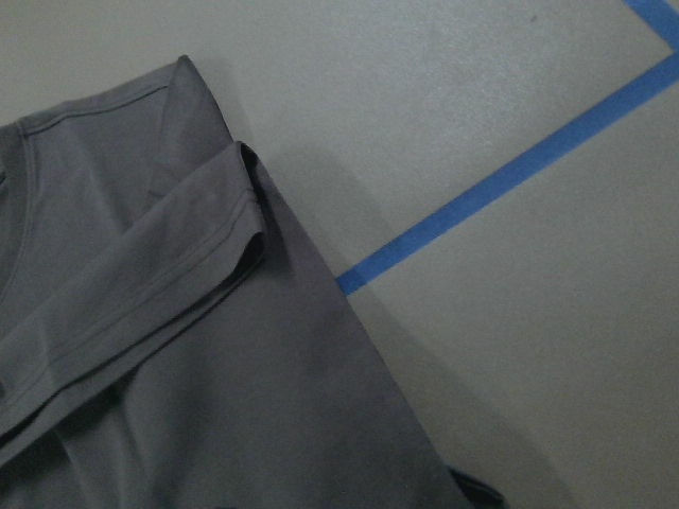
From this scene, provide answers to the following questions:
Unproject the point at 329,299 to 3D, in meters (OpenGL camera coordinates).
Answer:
(-0.005, -0.020, -0.212)

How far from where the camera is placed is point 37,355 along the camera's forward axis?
0.266 metres

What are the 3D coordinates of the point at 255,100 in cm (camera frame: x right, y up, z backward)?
(-4.4, 7.8, -25.1)

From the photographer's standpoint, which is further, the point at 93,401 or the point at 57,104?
the point at 57,104

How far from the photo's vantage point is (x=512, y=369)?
18.5 centimetres

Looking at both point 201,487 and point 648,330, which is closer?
point 648,330

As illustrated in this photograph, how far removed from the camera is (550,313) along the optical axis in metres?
0.184

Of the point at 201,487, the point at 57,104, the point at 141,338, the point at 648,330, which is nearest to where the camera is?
the point at 648,330

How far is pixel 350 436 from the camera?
0.658 ft

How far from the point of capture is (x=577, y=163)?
7.45 inches

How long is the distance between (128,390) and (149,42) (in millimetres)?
196

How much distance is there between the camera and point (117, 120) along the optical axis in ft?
0.925

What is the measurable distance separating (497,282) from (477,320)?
0.017 m

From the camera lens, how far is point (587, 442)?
17.2 centimetres

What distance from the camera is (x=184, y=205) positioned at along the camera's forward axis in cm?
25.2

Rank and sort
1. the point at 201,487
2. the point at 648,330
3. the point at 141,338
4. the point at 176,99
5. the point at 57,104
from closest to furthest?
the point at 648,330
the point at 201,487
the point at 141,338
the point at 176,99
the point at 57,104

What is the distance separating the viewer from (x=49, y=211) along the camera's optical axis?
0.290 metres

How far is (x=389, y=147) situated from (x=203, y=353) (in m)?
0.129

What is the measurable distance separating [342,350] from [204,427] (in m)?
0.077

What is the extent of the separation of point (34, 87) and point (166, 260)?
170mm

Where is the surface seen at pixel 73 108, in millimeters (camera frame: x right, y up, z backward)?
(-162, 88, -298)

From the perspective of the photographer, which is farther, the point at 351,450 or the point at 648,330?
the point at 351,450

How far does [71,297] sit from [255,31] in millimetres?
174
